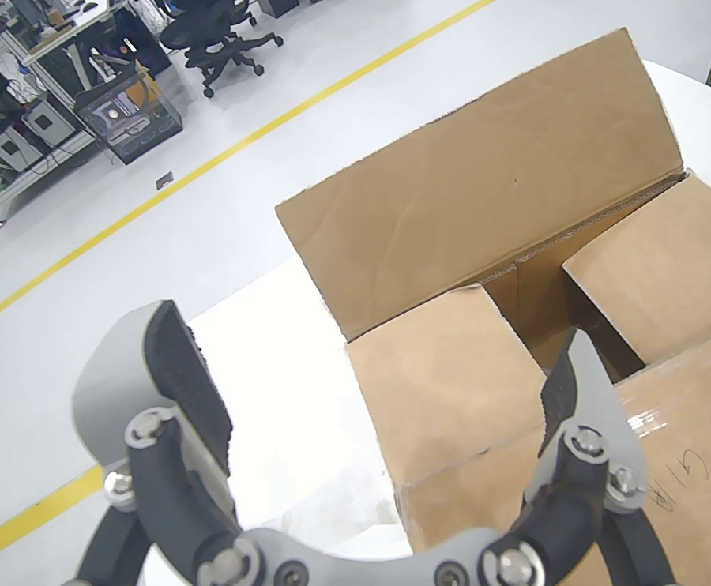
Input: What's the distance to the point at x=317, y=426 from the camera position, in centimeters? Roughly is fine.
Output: Around 45 cm.
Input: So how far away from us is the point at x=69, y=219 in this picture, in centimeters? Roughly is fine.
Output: Estimated at 245 cm.
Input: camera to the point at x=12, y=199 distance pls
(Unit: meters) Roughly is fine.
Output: Looks like 2.99 m.
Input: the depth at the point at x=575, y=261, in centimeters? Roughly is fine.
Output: 30 cm, roughly.
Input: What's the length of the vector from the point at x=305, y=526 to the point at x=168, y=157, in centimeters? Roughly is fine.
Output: Estimated: 254 cm.
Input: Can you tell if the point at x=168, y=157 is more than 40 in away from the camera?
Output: Yes
